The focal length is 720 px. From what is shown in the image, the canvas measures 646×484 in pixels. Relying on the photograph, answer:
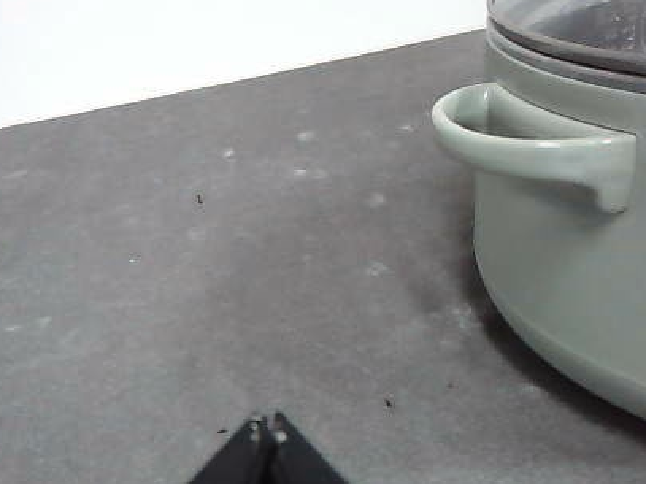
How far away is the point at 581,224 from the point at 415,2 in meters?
0.592

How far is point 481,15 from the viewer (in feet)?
2.627

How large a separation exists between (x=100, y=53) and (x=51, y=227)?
0.298m

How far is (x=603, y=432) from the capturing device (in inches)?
10.95

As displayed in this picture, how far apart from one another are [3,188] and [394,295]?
37.6cm

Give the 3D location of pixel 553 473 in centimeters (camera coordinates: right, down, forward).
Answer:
(8.3, 8.4, 26.4)

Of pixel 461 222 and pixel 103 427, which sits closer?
pixel 103 427

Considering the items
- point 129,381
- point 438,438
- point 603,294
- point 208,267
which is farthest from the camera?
point 208,267

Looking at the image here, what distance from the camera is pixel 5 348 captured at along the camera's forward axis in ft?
1.237

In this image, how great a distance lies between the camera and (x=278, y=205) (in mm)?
487

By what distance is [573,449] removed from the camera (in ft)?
0.895

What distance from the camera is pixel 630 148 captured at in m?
0.217

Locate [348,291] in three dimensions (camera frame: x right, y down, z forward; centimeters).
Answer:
(1.4, 2.6, 38.6)

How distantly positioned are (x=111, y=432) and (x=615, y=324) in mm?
207

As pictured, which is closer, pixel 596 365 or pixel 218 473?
pixel 218 473

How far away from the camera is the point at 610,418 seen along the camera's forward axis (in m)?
0.284

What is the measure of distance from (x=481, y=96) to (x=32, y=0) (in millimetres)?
578

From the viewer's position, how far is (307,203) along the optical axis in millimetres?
483

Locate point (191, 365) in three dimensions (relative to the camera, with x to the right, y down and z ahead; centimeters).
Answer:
(-6.4, 6.0, 34.4)

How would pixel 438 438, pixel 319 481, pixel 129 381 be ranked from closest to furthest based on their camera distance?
pixel 319 481
pixel 438 438
pixel 129 381

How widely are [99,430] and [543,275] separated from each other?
197 millimetres

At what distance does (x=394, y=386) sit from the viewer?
31.5cm

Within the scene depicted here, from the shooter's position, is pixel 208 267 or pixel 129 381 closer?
pixel 129 381
